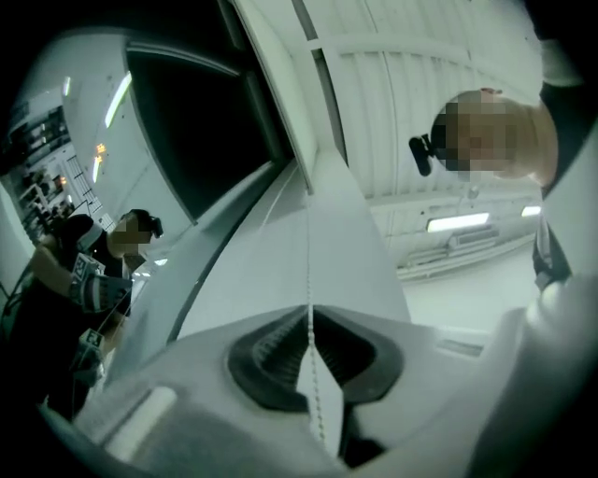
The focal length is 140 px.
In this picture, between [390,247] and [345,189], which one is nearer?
[345,189]

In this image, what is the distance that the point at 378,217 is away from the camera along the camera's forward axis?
170.6 cm

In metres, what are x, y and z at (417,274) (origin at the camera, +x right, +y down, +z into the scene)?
(1.834, 0.613, 1.907)

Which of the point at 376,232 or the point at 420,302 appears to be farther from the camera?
the point at 420,302

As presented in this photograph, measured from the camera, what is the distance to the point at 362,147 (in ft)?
3.889

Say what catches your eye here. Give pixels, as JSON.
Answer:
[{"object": "chain", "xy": [310, 312]}]

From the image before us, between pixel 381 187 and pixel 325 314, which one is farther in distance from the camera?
pixel 381 187

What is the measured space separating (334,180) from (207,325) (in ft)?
1.615

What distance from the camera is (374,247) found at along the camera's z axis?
0.663 feet

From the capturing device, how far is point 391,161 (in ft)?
4.003

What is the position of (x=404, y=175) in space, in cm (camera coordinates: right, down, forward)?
(109.3, -68.4, 129.3)

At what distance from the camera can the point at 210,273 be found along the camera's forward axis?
0.258m

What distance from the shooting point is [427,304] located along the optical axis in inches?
71.89

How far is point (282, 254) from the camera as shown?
24.1cm

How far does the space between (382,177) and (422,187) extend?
0.554 m

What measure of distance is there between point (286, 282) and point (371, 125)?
1530 millimetres

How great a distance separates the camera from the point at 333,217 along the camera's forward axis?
0.292m

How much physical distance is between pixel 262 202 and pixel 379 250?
1.330 feet
